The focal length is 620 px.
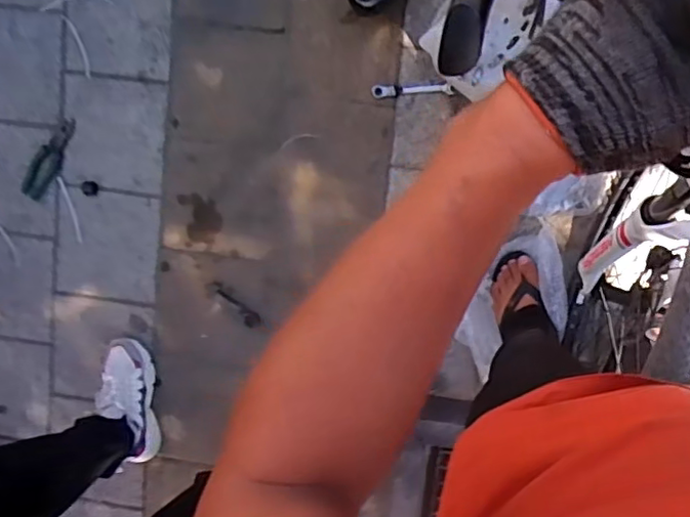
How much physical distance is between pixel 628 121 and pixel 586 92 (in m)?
0.023

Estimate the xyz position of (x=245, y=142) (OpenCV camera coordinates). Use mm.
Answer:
(-202, -249, 1426)

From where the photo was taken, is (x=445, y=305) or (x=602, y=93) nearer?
(x=602, y=93)

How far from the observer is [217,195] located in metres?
1.455

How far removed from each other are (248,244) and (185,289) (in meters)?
0.183

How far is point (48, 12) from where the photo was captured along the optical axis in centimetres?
156.3

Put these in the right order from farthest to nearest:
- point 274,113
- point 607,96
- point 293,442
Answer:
1. point 274,113
2. point 293,442
3. point 607,96

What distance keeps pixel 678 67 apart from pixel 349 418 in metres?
0.222

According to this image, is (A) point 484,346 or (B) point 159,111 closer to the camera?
(A) point 484,346

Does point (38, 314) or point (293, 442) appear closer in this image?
point (293, 442)

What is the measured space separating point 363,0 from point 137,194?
67.6 cm

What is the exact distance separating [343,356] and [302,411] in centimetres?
3.3

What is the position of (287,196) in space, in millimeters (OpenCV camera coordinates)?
(-114, -135, 1417)

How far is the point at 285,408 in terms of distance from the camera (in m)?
0.311

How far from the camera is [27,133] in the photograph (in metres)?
1.607

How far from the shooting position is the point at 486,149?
10.72 inches

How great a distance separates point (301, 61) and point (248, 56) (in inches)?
4.53

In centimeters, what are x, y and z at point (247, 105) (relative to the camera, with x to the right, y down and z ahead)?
(-19.6, -32.7, 142.3)

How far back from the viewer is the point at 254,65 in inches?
55.62

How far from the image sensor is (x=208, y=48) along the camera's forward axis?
145.1 cm

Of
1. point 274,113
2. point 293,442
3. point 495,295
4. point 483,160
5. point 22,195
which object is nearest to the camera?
point 483,160

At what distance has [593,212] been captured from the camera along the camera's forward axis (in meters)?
1.187

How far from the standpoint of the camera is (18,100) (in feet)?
5.319
